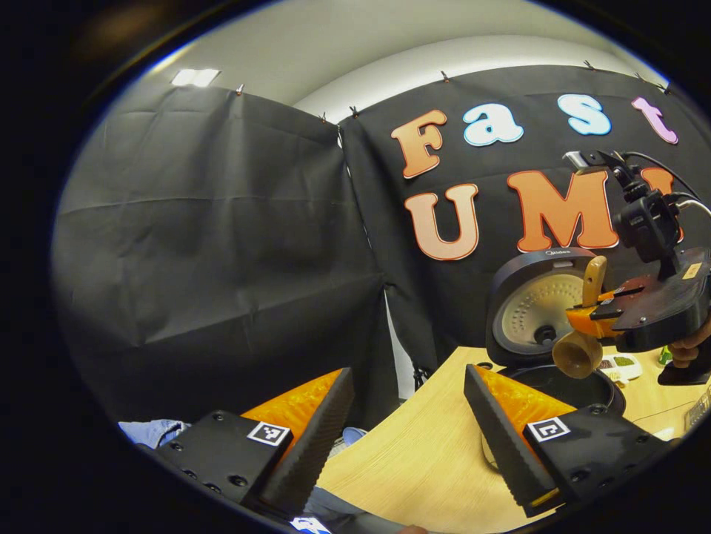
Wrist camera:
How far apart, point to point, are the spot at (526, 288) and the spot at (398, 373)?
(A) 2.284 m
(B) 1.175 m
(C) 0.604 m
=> B
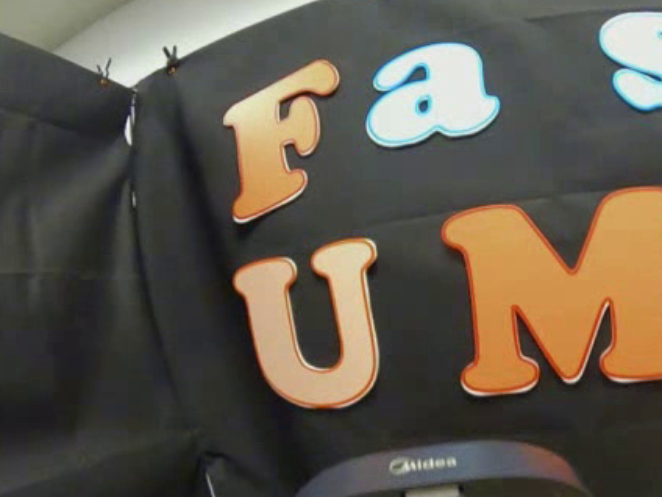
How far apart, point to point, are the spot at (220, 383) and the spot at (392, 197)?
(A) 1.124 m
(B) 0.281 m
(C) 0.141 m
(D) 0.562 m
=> D
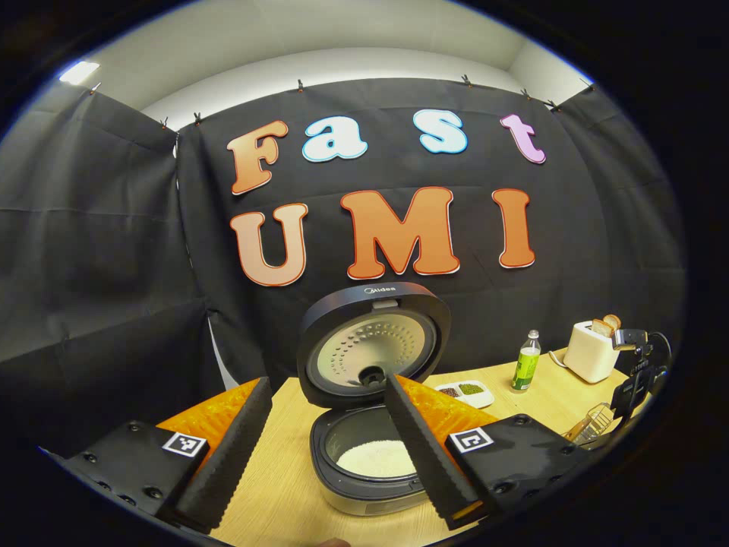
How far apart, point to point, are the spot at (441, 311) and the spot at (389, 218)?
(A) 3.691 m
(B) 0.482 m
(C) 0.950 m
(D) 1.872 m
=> B
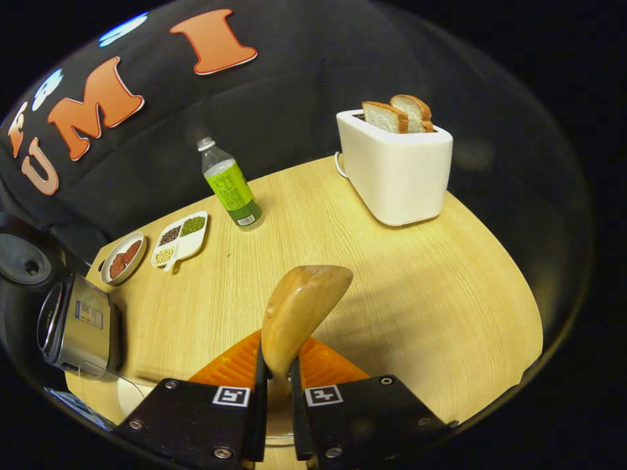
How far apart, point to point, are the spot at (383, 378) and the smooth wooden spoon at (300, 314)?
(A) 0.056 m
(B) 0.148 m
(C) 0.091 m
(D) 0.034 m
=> A
